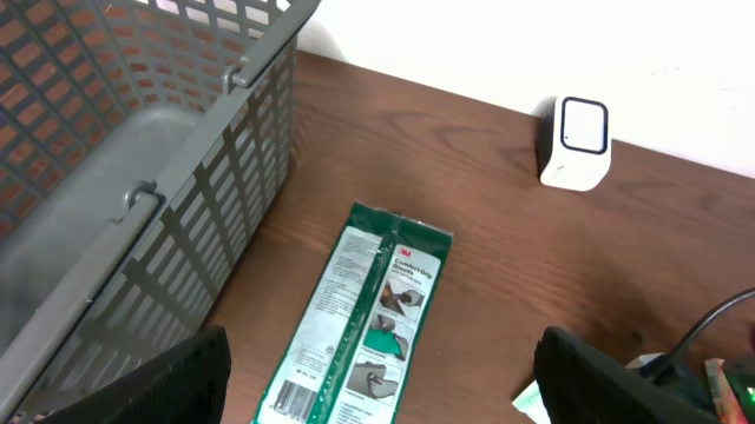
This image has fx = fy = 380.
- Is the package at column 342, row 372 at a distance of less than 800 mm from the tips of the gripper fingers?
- yep
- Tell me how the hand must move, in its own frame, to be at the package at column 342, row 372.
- left: 40 mm / down: 262 mm / forward: 220 mm
